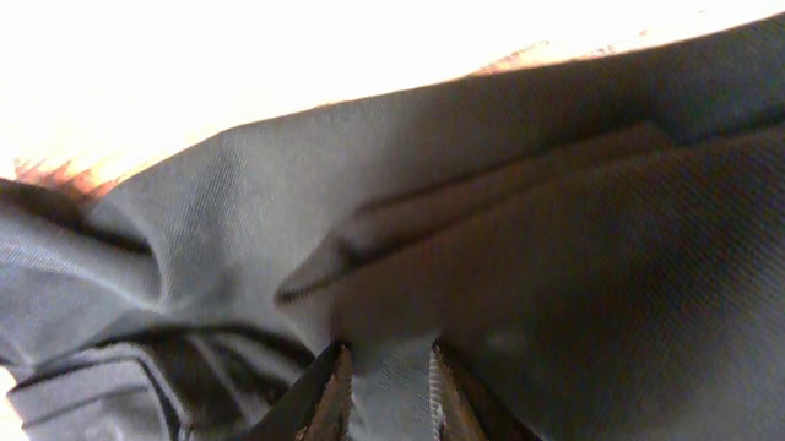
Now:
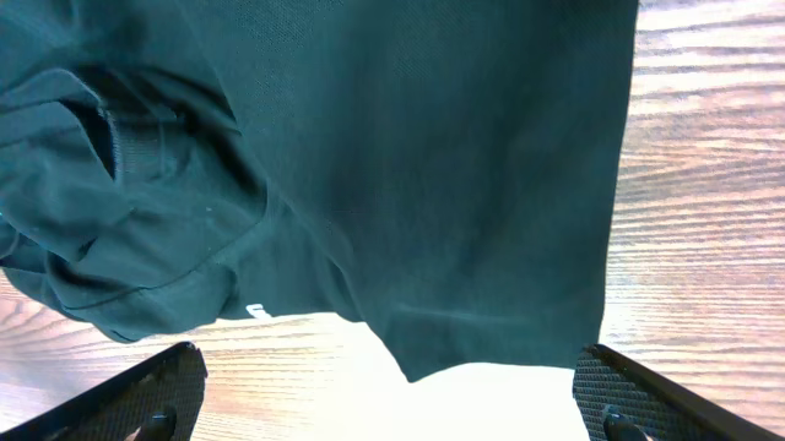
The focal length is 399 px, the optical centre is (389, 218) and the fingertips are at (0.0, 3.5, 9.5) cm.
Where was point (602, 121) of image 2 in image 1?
out of view
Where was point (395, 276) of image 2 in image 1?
out of view
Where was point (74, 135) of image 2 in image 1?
[144, 396]
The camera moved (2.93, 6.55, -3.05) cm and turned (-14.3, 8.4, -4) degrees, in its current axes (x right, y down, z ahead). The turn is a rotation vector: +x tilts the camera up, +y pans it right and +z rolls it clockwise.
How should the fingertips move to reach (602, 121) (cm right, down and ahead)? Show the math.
In image 1: out of view, so can't triangulate
Estimated depth ≈ 14.4 cm
Right of the camera = (x - centre x) * depth / focal length = (602 - 389) * 14.4 / 399 = 7.7 cm
Down from the camera = (y - centre y) * depth / focal length = (121 - 218) * 14.4 / 399 = -3.5 cm
From the fingertips = (right, down, depth) - fingertips = (7.7, -3.5, 14.4) - (0.0, 3.5, 9.5) = (7.7, -7.0, 4.9) cm
Is that point where the fingertips would close? no
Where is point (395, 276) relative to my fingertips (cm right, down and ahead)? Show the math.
In image 1: out of view, so can't triangulate
Estimated depth ≈ 18.4 cm
Right of the camera = (x - centre x) * depth / focal length = (395 - 389) * 18.4 / 399 = 0.3 cm
Down from the camera = (y - centre y) * depth / focal length = (276 - 218) * 18.4 / 399 = 2.7 cm
From the fingertips = (right, down, depth) - fingertips = (0.3, 2.7, 18.4) - (0.0, 3.5, 9.5) = (0.3, -0.8, 8.9) cm
Is that point where the fingertips would close? no
